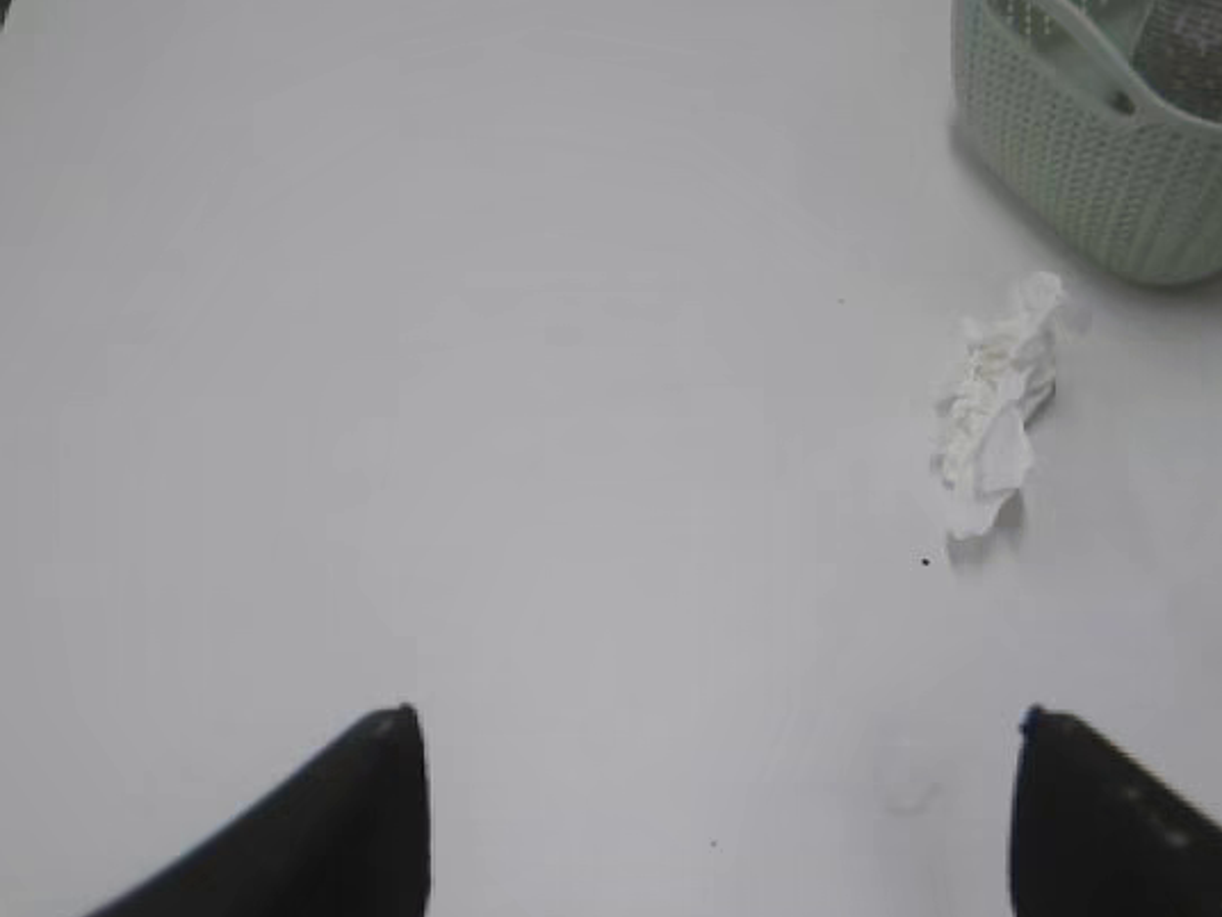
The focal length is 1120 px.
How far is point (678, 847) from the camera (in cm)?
33.1
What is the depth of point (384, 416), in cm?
40.9
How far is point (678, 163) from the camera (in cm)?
46.7
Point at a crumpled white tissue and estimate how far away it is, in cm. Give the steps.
Position in the image: (992, 395)
Edge pixels: (951, 542), (1033, 273)
Size in pixels = sqrt((1033 - 951)**2 + (542 - 273)**2) = 281 px
Actual size ~ 9.6 cm
Depth = focal length * actual size / size in pixels = 1120 * 9.6 / 281 = 38.3 cm
